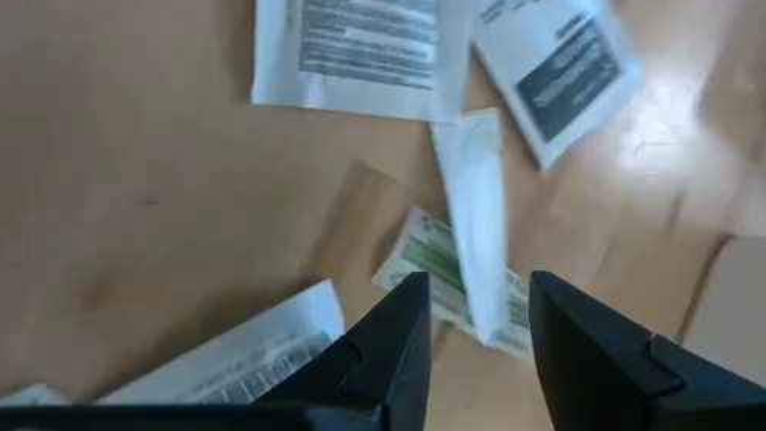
how far do my fingers have to go to hit the narrow strip @ [471, 216], each way
=> 0.3 centimeters to the left, then 0.7 centimeters up, then 3.1 centimeters forward
